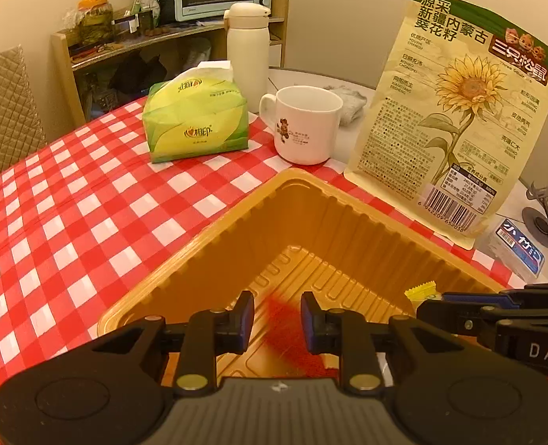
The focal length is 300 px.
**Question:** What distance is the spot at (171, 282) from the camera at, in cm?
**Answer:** The spot at (171, 282) sits about 18.7 centimetres away.

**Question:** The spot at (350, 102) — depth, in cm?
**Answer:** The spot at (350, 102) sits about 46.6 centimetres away.

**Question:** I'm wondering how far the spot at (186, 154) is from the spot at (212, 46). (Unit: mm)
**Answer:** ~900 millimetres

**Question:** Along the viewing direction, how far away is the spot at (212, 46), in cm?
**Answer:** 101.4 centimetres or so.

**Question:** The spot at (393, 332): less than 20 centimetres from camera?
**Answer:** Yes.

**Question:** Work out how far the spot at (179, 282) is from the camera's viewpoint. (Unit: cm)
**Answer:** About 19.3 centimetres.

